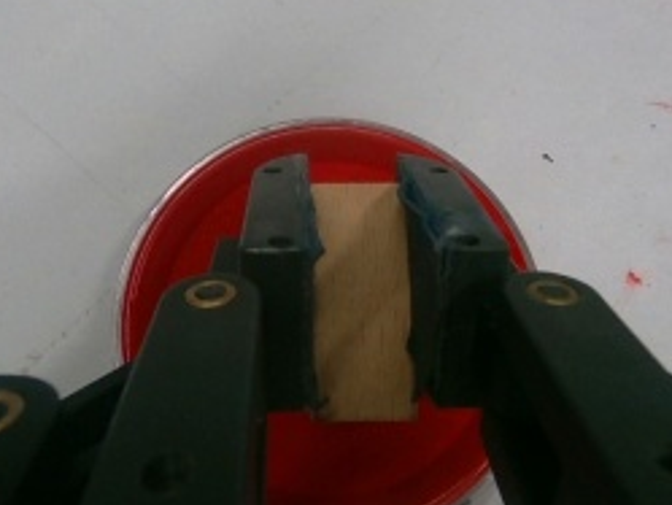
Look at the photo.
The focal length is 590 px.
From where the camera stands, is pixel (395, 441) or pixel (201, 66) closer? Pixel (395, 441)
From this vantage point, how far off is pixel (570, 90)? 136 mm
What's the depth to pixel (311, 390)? 87 mm
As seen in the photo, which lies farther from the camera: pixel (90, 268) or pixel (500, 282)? Pixel (90, 268)
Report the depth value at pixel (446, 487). 101 mm
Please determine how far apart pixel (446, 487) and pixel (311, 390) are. 33 mm
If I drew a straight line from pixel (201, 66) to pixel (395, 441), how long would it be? 91 mm
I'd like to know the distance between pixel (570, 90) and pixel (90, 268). 114 mm
